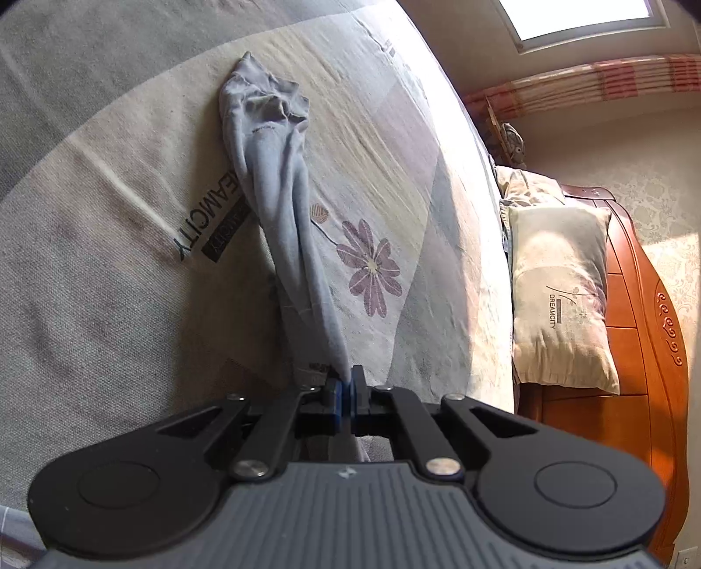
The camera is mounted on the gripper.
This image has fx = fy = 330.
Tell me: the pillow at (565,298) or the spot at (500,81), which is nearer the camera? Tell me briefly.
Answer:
Going with the pillow at (565,298).
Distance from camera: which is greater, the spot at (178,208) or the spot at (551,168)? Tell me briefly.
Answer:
It would be the spot at (551,168).
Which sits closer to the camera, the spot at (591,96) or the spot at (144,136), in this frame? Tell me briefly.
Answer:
It's the spot at (144,136).
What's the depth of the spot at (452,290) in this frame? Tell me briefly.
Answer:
It's 51.4 cm away.
